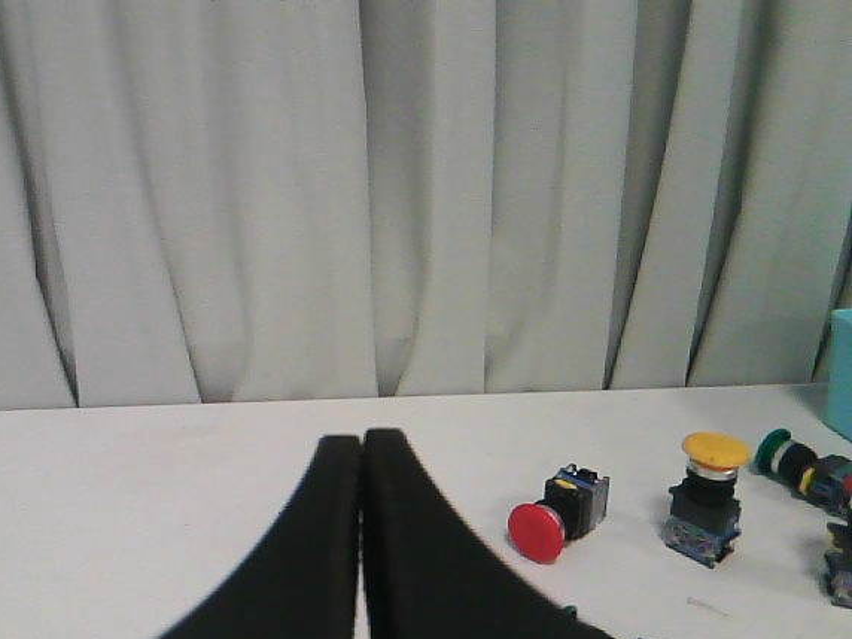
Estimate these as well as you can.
- How wide is the red-capped button at (535, 529), for grasping purposes, in cm? Digits only.
= 3.6
